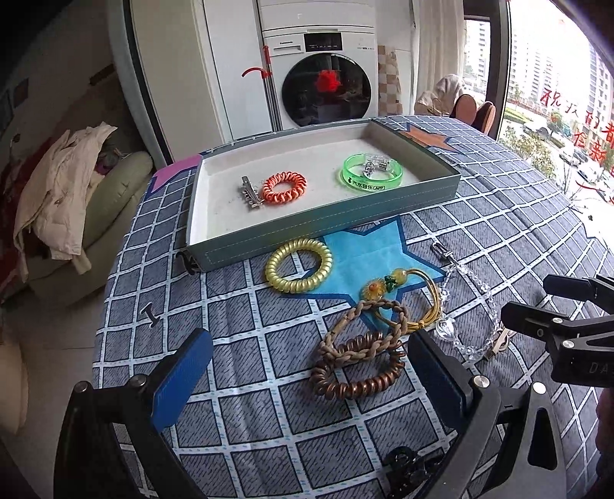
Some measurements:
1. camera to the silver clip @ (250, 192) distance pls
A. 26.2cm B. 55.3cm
A. 26.2cm
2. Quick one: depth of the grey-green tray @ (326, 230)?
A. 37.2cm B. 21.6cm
B. 21.6cm
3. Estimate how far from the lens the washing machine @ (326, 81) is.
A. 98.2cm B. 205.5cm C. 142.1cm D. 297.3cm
A. 98.2cm
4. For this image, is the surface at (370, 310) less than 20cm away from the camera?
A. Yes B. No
A. Yes
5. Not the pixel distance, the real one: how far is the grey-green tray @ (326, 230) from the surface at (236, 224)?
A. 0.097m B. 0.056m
A. 0.097m
